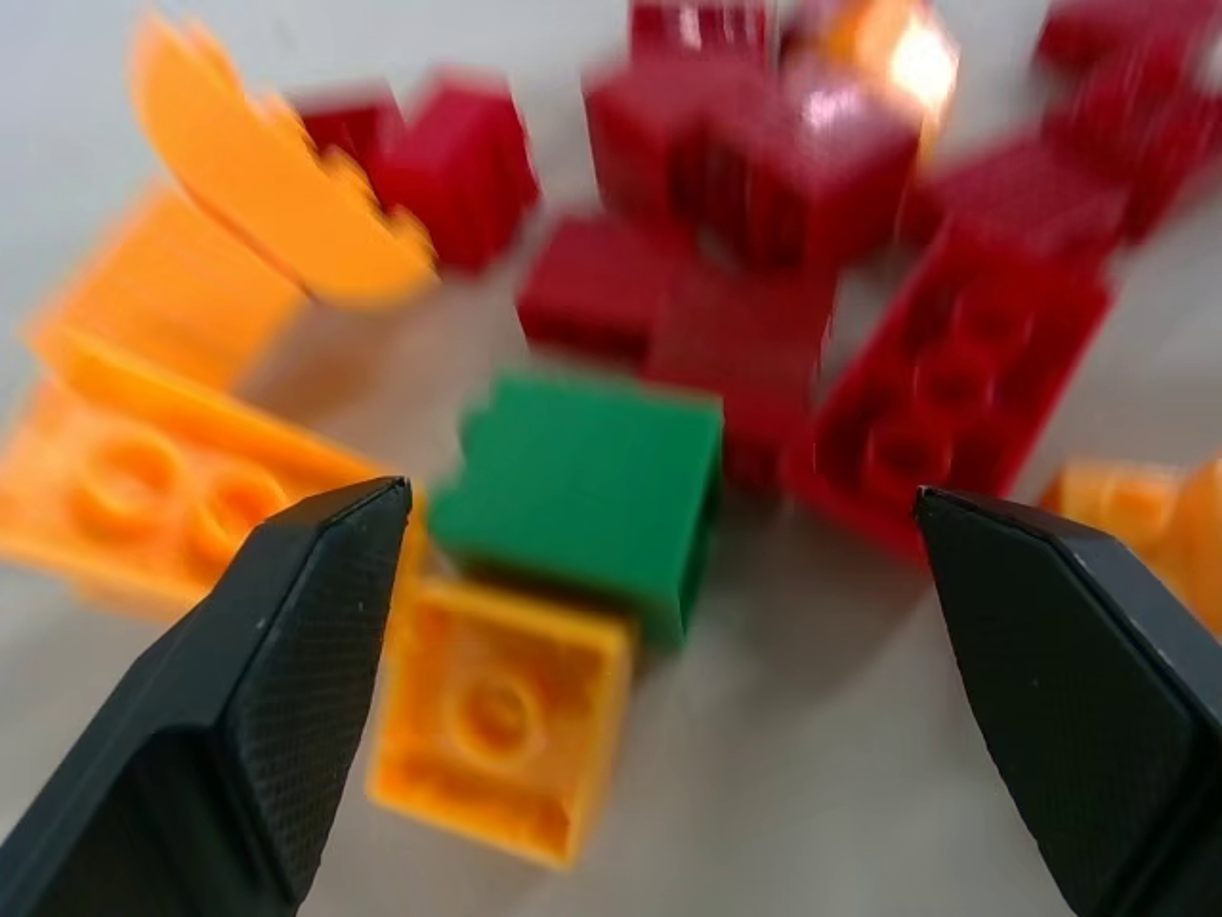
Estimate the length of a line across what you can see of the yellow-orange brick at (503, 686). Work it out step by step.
Real span ≈ 3.3 cm
Endpoints: (466, 834), (526, 597)
Span in pixels = √((526 - 466)² + (834 - 597)²) = 244 px
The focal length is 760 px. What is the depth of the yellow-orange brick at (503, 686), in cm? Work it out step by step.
Depth = focal length · real span / span in pixels = 760 · 3.3 / 244 = 10.3 cm
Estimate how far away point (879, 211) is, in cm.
15.3
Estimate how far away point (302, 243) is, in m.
0.139
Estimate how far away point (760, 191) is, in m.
0.148
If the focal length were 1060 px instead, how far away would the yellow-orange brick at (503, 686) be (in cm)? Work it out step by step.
Depth = focal length · real span / span in pixels = 1060 · 3.3 / 244 = 14.3 cm
